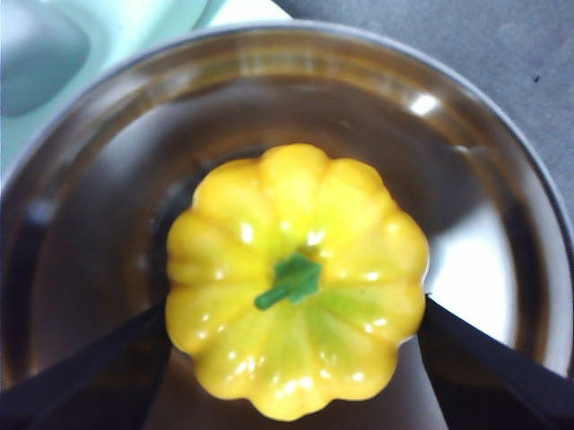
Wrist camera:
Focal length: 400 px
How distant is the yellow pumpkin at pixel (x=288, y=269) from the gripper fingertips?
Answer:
1.3 inches.
